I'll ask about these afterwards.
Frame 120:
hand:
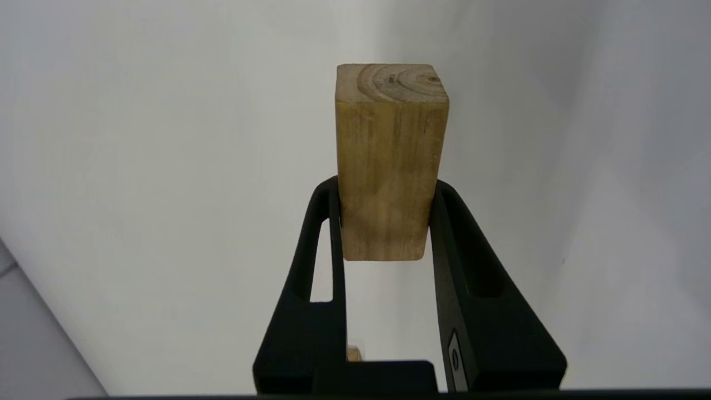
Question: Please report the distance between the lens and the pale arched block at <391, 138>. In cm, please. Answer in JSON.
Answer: {"result_cm": 9.9}

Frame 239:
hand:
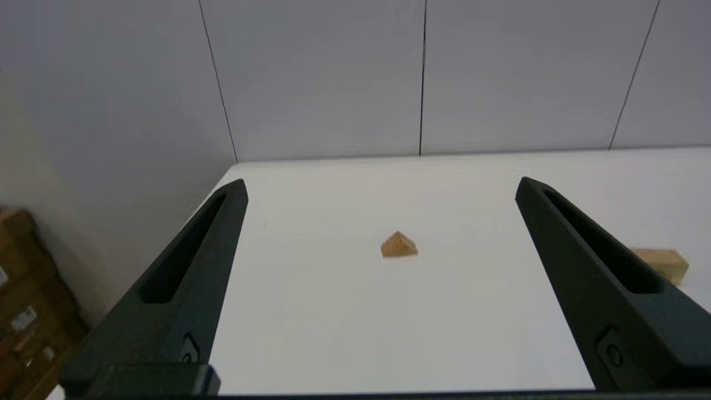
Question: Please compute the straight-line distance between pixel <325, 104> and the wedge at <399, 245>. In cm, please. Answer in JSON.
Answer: {"result_cm": 36.4}

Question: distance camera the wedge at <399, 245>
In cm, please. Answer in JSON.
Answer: {"result_cm": 47.9}

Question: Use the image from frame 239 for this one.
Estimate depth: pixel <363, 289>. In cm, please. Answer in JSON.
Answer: {"result_cm": 43.2}

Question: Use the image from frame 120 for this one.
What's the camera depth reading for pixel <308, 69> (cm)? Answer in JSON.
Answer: {"result_cm": 19.0}

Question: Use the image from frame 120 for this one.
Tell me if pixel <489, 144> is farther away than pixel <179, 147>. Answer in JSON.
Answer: {"result": false}

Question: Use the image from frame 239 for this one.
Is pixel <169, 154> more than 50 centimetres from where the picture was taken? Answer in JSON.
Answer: {"result": true}

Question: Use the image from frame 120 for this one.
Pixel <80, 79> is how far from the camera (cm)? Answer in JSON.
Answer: {"result_cm": 21.9}

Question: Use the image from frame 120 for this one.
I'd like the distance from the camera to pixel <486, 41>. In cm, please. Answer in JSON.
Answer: {"result_cm": 16.7}

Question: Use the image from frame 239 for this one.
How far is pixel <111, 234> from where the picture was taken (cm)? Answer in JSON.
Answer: {"result_cm": 91.1}

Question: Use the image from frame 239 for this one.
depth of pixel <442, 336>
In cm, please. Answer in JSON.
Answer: {"result_cm": 37.1}

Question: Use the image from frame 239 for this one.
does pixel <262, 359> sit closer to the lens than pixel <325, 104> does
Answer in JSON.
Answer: {"result": true}

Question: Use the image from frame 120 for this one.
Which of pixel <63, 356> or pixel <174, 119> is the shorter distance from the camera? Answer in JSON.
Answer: {"result": "pixel <174, 119>"}

